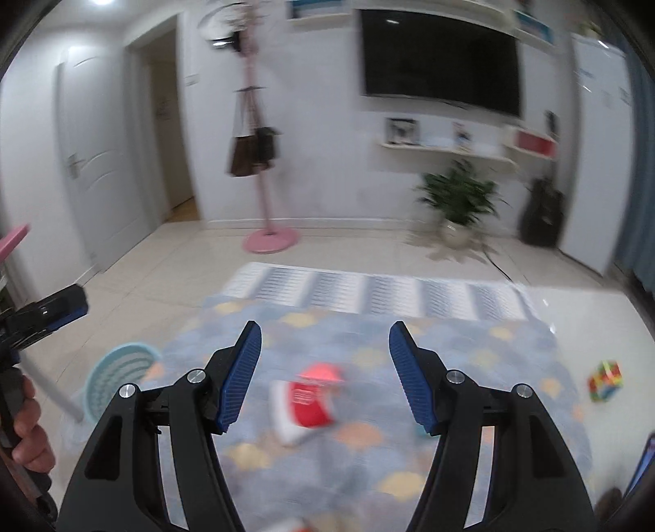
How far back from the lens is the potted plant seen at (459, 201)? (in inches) It's about 48.3 inches away.
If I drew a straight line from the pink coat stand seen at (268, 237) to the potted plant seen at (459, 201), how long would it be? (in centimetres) roughly 120.7 centimetres
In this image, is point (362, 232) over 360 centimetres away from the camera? no
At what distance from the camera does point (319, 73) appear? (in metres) Estimated at 1.227 metres.
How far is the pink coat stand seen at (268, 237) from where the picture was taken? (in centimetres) 164.5 centimetres, roughly.
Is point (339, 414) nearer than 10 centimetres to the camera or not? no
